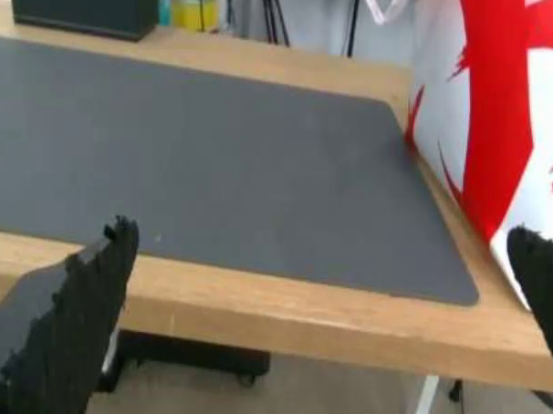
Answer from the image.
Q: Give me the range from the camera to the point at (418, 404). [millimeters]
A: Around 1240mm.
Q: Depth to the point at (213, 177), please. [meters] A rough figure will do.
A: Around 0.41m.
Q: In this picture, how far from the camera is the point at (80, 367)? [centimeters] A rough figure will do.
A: Around 10cm.
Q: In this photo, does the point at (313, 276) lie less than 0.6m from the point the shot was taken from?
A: Yes.
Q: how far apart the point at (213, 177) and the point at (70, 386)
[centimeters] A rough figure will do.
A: Around 32cm.
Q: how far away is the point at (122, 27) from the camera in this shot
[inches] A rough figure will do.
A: Around 29in.
